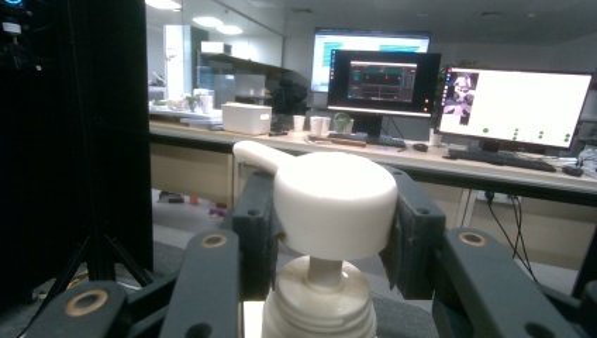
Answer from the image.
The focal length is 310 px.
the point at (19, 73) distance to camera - 1.06 m
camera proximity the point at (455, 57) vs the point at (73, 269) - The point at (73, 269)
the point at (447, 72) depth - 1.62 m
